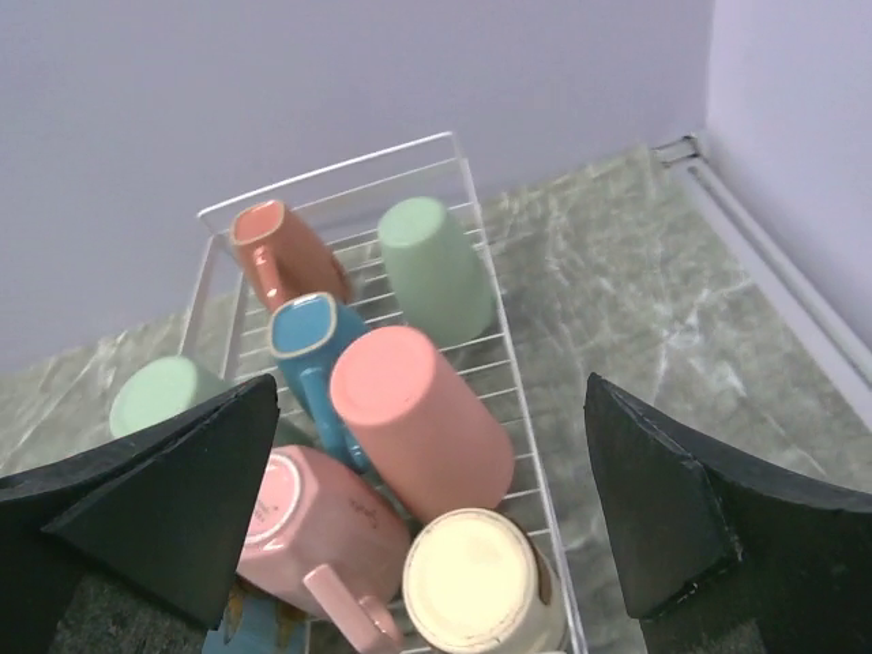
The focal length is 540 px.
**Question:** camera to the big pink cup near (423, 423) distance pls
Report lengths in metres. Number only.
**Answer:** 0.259

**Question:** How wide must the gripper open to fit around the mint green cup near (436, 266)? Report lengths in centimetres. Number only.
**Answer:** 6.8

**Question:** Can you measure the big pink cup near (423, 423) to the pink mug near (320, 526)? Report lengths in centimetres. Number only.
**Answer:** 7.5

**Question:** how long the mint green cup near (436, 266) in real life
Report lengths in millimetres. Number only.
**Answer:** 115

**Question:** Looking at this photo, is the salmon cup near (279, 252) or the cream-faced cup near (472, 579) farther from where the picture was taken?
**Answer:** salmon cup

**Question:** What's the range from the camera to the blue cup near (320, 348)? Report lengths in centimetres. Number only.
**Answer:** 33.5

